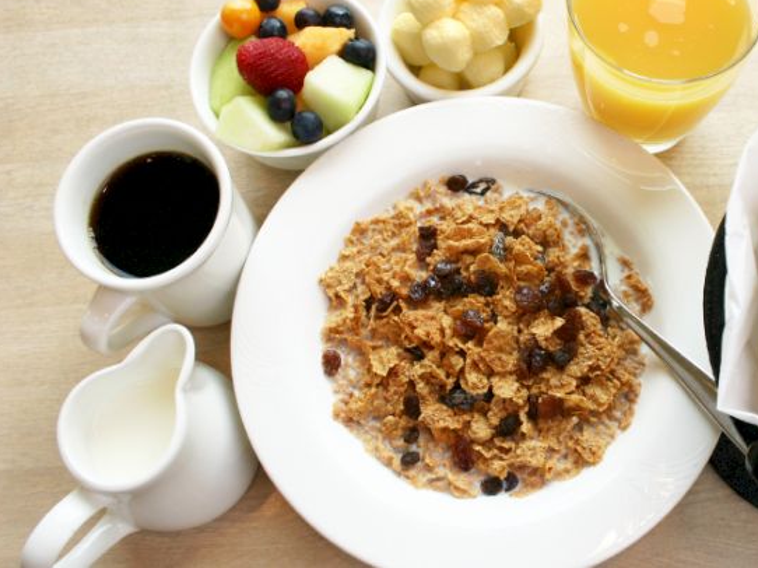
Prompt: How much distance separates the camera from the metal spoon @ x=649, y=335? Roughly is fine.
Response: Its depth is about 58 centimeters.

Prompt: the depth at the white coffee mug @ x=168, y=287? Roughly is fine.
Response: Roughly 56 centimeters from the viewpoint.

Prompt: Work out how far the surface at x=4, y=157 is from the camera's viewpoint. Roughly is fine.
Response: The camera is 66 centimeters from the surface at x=4, y=157.

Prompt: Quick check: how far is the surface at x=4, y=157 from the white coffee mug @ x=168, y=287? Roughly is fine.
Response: Estimated: 19 centimeters.

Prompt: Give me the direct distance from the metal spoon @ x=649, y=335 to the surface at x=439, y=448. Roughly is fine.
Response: It comes to 13 centimeters.

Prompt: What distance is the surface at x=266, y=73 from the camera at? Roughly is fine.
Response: It's roughly 60 centimeters from the lens.

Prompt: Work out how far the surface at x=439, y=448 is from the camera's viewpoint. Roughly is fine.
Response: Depth: 59 centimeters.

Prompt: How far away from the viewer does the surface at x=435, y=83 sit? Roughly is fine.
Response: Approximately 66 centimeters.

